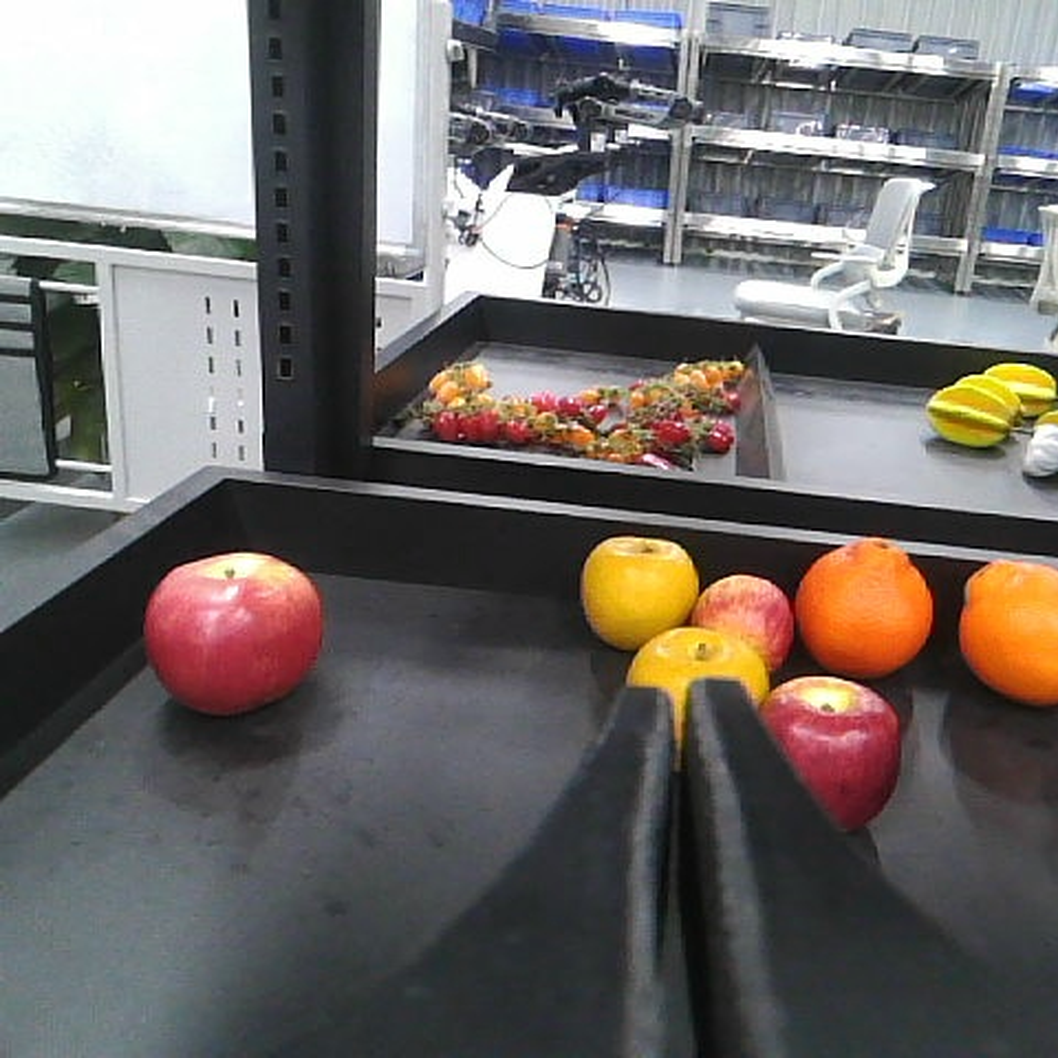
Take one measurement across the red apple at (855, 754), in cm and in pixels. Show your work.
Real size ≈ 7.8 cm
Edge pixels: (797, 679), (889, 797)
Apparent size = √((889 - 797)² + (797 - 679)²) = 150 px
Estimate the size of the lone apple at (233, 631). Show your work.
Real size ≈ 9.2 cm
Edge pixels: (233, 554), (233, 713)
Apparent size = 713 - 554 = 159 px
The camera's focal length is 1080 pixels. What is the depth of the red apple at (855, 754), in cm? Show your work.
Distance from the camera = focal length × real size / apparent size = 1080 × 7.8 / 150 = 56.2 cm
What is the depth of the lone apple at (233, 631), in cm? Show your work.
Distance from the camera = focal length × real size / apparent size = 1080 × 9.2 / 159 = 62.5 cm
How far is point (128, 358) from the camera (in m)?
1.795
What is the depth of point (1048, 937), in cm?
53.4
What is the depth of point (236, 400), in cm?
178.0
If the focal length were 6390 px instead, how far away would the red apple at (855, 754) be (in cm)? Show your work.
Distance from the camera = focal length × real size / apparent size = 6390 × 7.8 / 150 = 332.3 cm
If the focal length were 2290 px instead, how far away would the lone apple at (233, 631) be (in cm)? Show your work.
Distance from the camera = focal length × real size / apparent size = 2290 × 9.2 / 159 = 132.5 cm
